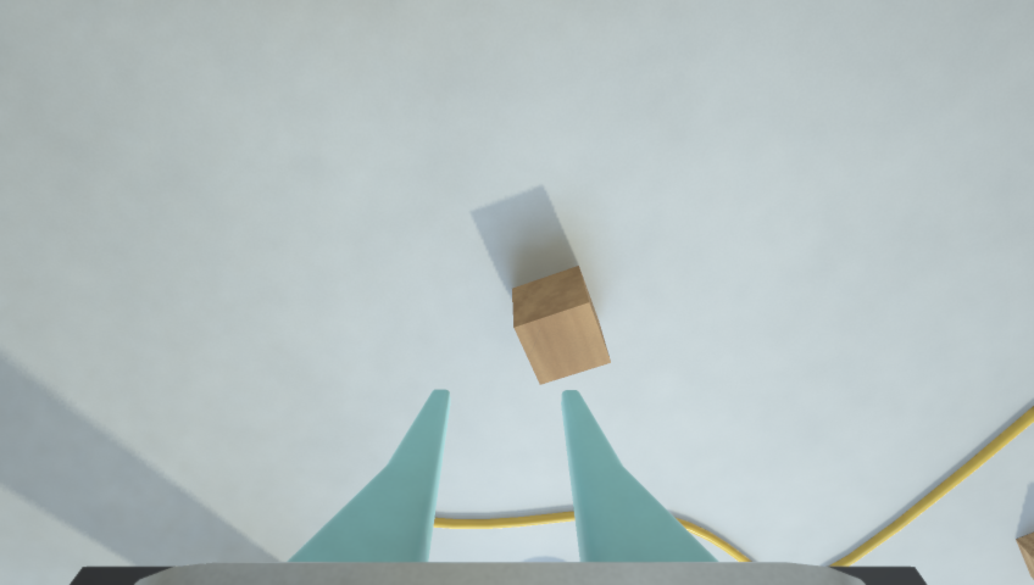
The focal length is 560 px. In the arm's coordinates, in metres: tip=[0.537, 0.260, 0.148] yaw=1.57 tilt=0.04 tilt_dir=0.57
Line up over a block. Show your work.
Block: at (559, 326)
Spot straight below the gripper: (502, 230)
Offset right in the picture ~ 0.019 m
Offset up in the picture ~ -0.024 m
Picture right, in the arm's axes = (cos(yaw), sin(yaw)) = (cos(1.57), sin(1.57)) = (0.001, 1.000)
Picture up, in the arm's axes = (-sin(yaw), cos(yaw)) = (-1.000, 0.001)
Move = offset right * picture right + offset up * picture up = 0.019 * (0.001, 1.000) + (-0.024) * (-1.000, 0.001) = (0.024, 0.019) m
Target = tip + move = (0.537, 0.260) + (0.024, 0.019) = (0.561, 0.279) m
Distance to move = sqrt(0.024**2 + 0.019**2) = 0.031 m
Already lined up (within 0.02 m)? 0.031 >= 0.02, so no
